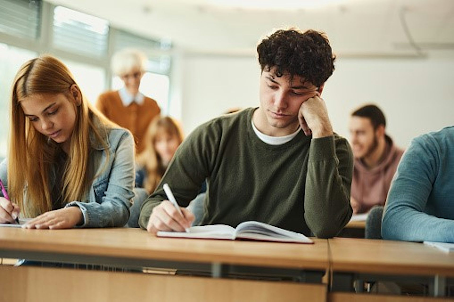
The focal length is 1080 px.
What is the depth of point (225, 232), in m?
2.179
